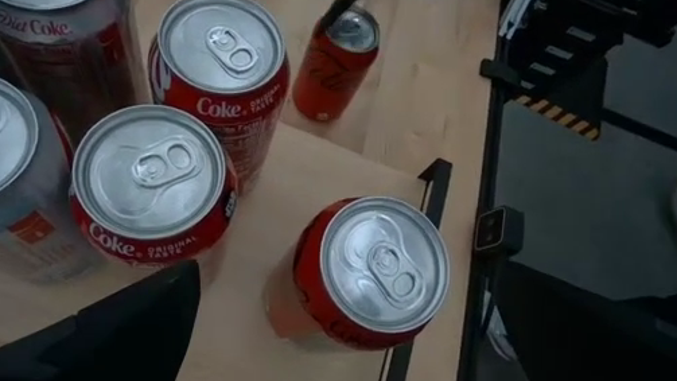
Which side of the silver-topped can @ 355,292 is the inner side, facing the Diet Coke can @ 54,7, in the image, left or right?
Left
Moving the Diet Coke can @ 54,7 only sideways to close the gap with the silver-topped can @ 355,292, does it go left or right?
Right
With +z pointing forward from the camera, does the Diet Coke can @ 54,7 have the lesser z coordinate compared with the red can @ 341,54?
Yes
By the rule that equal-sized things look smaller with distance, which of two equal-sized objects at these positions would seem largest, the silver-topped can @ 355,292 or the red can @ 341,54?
The silver-topped can
